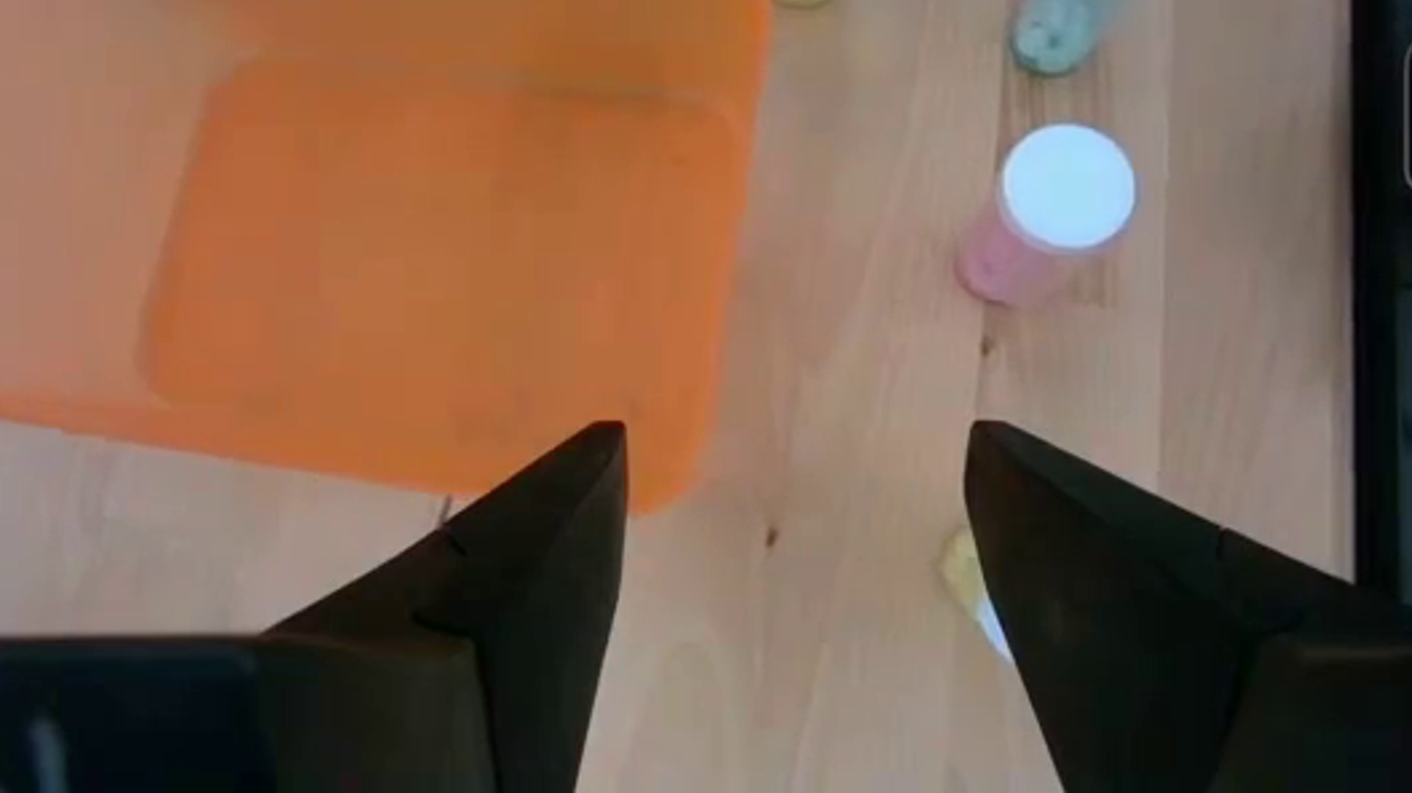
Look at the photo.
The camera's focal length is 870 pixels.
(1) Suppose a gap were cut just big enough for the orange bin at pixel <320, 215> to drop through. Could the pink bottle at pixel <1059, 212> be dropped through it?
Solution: yes
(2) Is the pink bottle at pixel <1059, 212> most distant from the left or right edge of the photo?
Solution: left
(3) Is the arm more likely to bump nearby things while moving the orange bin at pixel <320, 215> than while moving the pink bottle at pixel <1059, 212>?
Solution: yes
